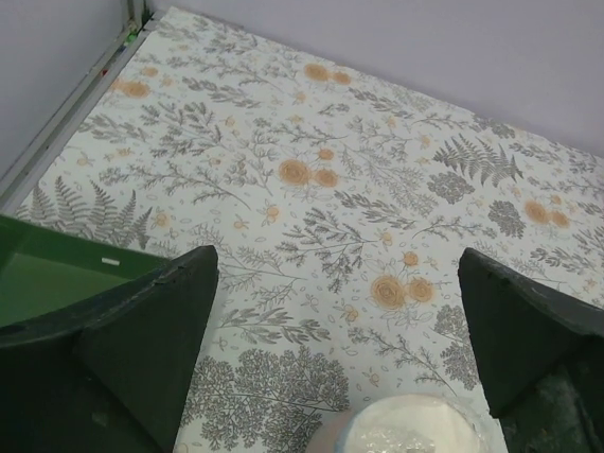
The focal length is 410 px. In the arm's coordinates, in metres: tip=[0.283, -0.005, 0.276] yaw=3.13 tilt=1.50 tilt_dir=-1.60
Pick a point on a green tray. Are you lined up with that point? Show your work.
Green tray: at (53, 269)
Spot straight below the gripper: (249, 399)
Error right in the picture ≈ -0.187 m
Error up in the picture ≈ 0.093 m
Picture right, in the arm's axes = (cos(yaw), sin(yaw)) = (cos(3.13), sin(3.13)) = (-1.000, 0.012)
Picture up, in the arm's axes = (-sin(yaw), cos(yaw)) = (-0.012, -1.000)
Move = error right × picture right + error up × picture up = -0.187 × (-1.000, 0.012) + 0.093 × (-0.012, -1.000) = (0.186, -0.095) m
New position = tip + move = (0.283, -0.005) + (0.186, -0.095) = (0.469, -0.100) m
Length of the move = √(0.186² + (-0.095)²) = 0.209 m
Lined up (within 0.02 m)? 0.209 ≥ 0.02, so no
